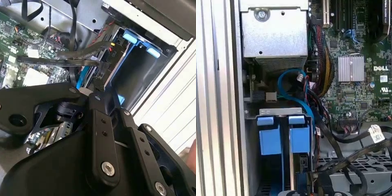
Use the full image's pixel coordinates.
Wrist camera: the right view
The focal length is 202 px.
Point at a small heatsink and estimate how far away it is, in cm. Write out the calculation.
Pixel: (351, 68)
Edges: (351, 54), (351, 81)
Size in the image = 81 − 54 = 27 px
Actual size ≈ 4.4 cm
Depth = focal length × actual size / size in the image = 202 × 4.4 / 27 = 32.9 cm
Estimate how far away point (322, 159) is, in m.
0.359
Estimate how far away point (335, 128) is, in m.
0.350
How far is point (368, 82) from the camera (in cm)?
34.4
